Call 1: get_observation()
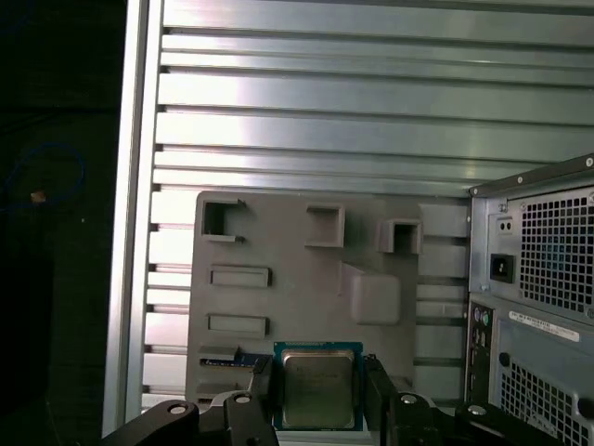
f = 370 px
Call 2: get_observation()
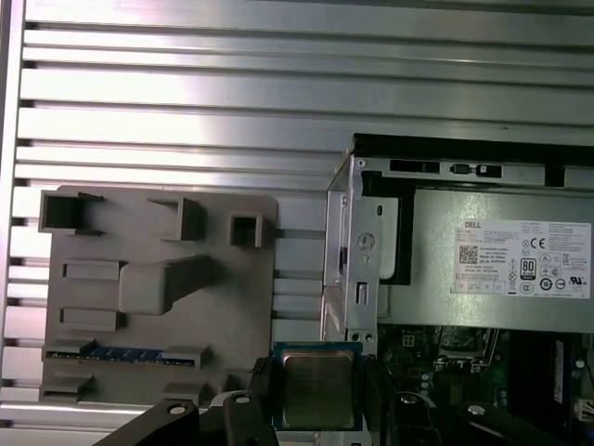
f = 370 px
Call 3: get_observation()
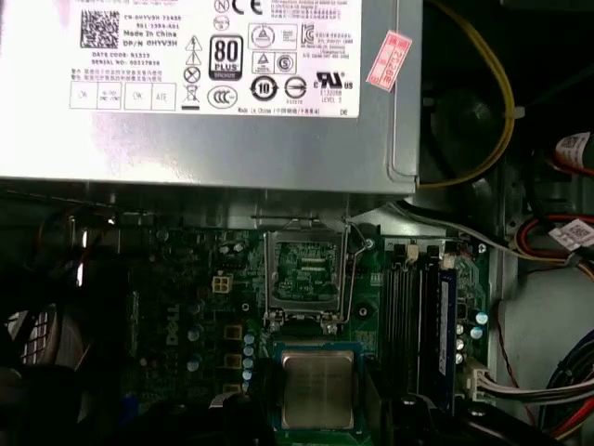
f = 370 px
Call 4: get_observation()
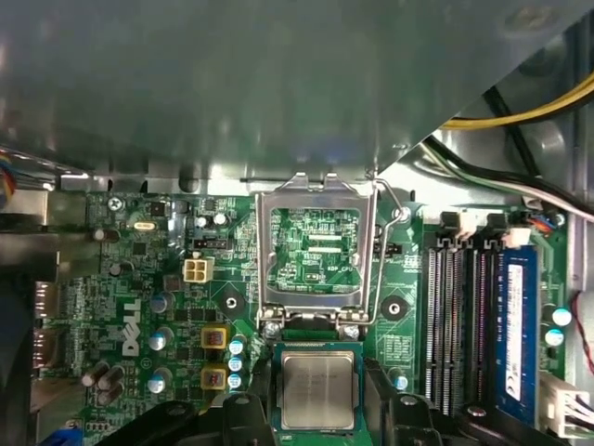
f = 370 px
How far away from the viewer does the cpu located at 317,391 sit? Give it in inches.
5.9
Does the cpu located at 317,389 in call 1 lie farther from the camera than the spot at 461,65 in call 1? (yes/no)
no
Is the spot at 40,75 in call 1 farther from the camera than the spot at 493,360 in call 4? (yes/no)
yes
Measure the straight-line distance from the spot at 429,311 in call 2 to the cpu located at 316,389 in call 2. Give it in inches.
3.5
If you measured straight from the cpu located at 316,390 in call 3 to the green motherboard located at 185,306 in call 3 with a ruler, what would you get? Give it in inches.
4.6
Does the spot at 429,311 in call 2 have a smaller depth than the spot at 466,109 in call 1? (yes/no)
yes
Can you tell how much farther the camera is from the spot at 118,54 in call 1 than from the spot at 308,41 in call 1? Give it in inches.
32.8
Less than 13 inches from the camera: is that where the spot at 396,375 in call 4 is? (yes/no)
yes
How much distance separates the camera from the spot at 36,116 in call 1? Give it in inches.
47.1
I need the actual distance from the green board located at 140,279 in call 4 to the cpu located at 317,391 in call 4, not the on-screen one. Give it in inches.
3.7
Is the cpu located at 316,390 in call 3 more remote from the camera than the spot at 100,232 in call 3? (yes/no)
no
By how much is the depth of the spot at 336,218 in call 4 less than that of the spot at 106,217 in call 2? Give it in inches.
7.3
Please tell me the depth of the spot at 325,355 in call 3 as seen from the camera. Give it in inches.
6.0
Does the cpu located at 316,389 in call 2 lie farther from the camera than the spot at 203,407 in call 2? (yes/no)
no
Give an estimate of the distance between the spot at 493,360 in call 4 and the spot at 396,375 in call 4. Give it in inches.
1.7
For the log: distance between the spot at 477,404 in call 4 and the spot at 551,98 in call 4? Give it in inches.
6.2
